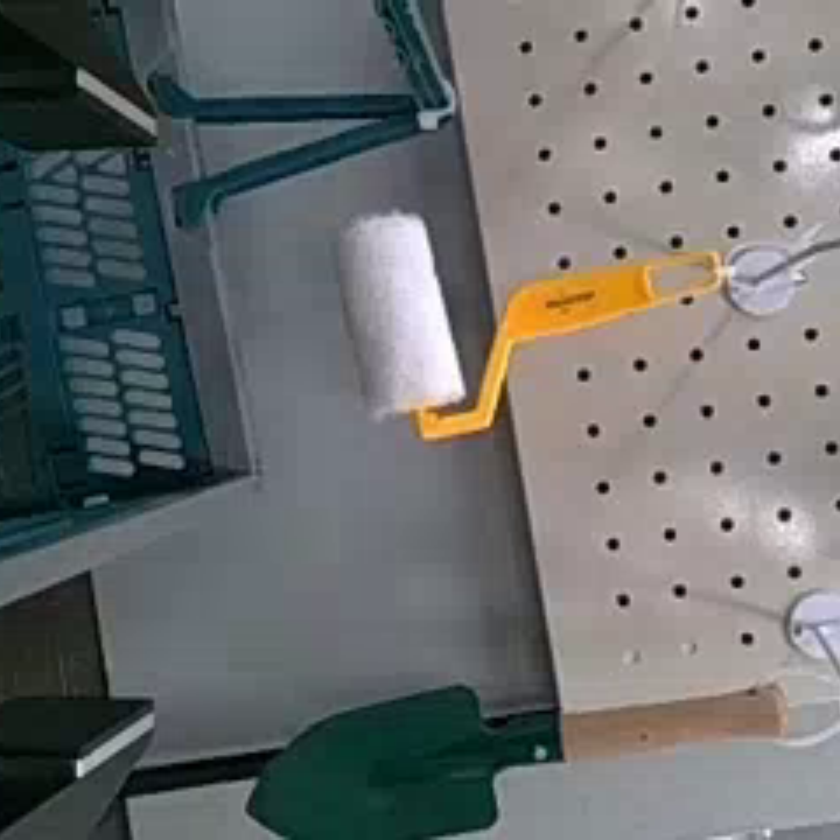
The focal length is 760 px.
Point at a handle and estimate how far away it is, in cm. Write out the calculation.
Location: (740, 715)
Opposite edges: (566, 738), (785, 710)
Apparent size = sqrt((785 - 566)^2 + (738 - 710)^2) = 221 px
Real size: about 8.5 cm
Distance from the camera = focal length * real size / apparent size = 760 * 8.5 / 221 = 29.2 cm
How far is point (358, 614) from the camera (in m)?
0.42
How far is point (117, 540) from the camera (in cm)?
21.8
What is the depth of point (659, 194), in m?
0.39
